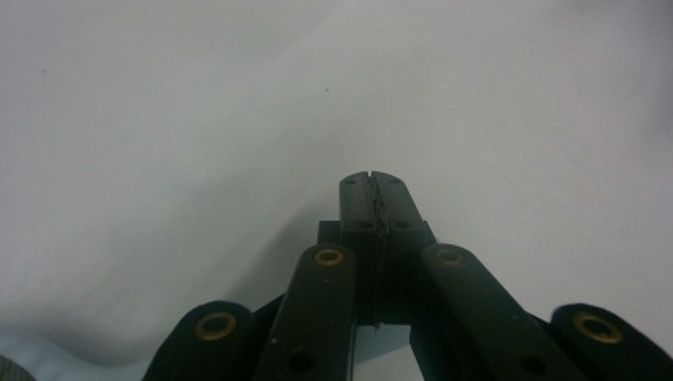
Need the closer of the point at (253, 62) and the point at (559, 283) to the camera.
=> The point at (559, 283)
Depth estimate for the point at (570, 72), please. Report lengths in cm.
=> 17.3cm
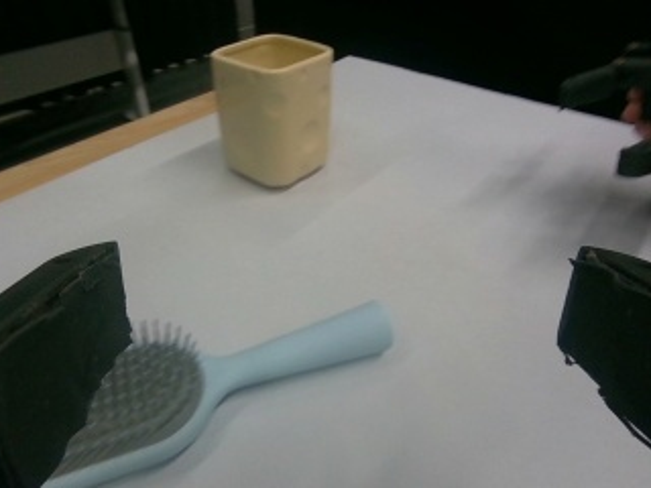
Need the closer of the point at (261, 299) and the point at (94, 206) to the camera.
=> The point at (261, 299)
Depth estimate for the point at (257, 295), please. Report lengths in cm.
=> 30.7cm
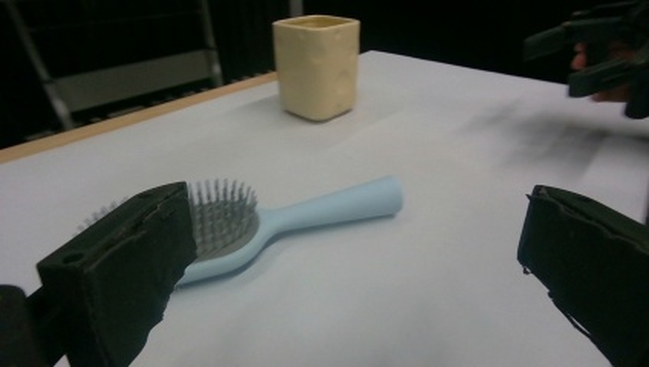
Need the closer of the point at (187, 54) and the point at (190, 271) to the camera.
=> The point at (190, 271)
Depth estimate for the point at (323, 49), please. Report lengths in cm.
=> 36.6cm
